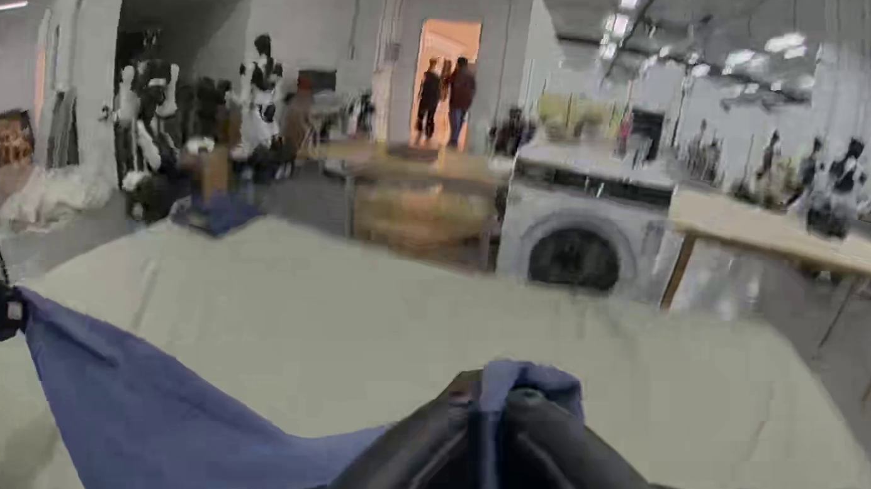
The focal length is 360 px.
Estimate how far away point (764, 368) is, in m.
0.629
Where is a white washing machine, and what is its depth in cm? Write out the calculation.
Pixel: (586, 215)
Opposite edges: (507, 204), (670, 234)
Size in the image = √((670 - 507)² + (234 - 204)²) = 166 px
Physical size ≈ 59.7 cm
Distance from the camera = focal length × physical size / size in the image = 360 × 59.7 / 166 = 129.5 cm
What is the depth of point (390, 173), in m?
1.435
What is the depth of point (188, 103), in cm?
343.1
